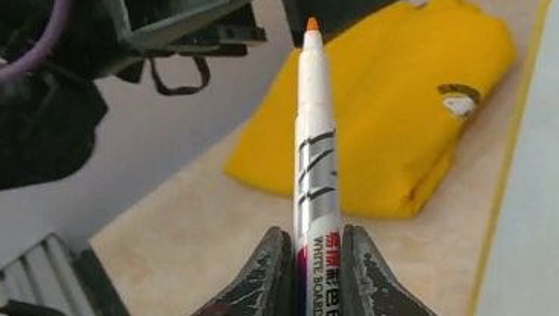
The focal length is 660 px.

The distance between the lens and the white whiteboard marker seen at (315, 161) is 152 millimetres.
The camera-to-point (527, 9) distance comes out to 780 millimetres.
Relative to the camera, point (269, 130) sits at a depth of 759 millimetres.
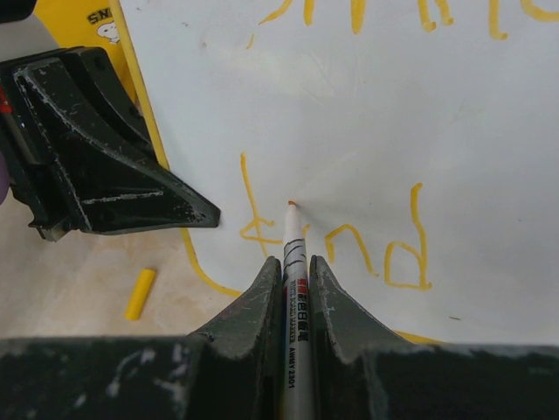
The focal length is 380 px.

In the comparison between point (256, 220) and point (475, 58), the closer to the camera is point (475, 58).
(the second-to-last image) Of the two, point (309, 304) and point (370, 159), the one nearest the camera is point (309, 304).
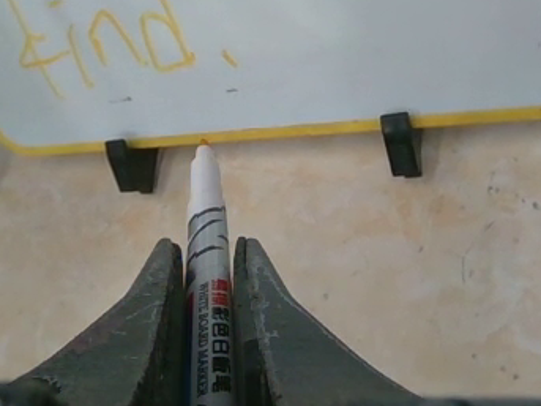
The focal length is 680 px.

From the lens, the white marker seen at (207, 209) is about 165 millimetres away.
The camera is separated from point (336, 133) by 368 millimetres.
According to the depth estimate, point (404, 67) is 307 millimetres from the camera.
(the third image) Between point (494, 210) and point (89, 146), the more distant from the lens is point (89, 146).
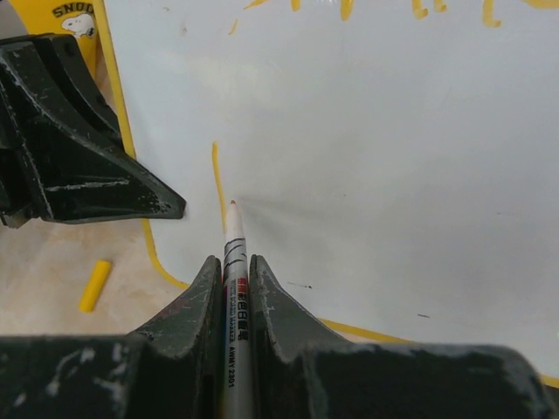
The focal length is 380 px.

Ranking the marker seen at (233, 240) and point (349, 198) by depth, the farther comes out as point (349, 198).
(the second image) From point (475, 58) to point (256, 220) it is 138 millimetres.
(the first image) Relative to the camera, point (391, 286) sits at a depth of 103 millimetres.
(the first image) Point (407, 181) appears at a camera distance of 616 millimetres.
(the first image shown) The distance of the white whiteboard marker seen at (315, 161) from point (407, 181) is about 478 millimetres.
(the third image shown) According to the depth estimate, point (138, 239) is 396 millimetres from the camera.
